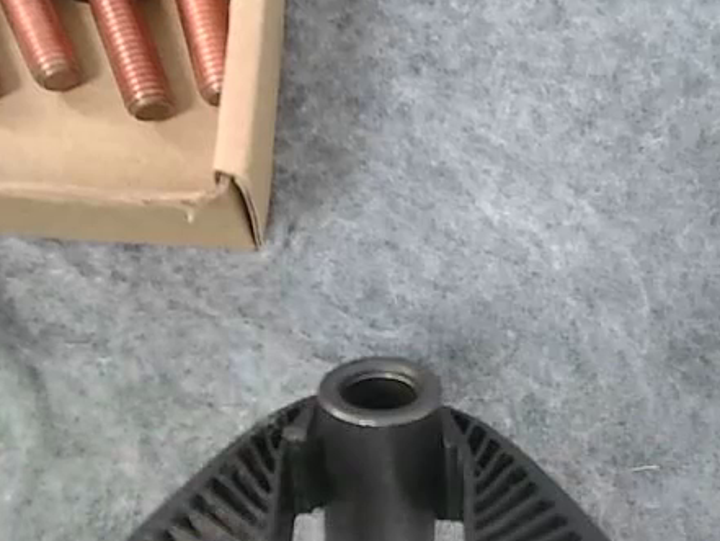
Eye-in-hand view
the black sleeve at column 376, row 482 distance from lens - 4.5 inches
3D distance between the black sleeve at column 376, row 482 and point column 106, row 290 - 3.1 inches
point column 644, row 386 z-depth - 6.0 inches
point column 252, row 509 or point column 360, row 30 farther away - point column 360, row 30
camera depth of point column 622, row 277 - 6.3 inches
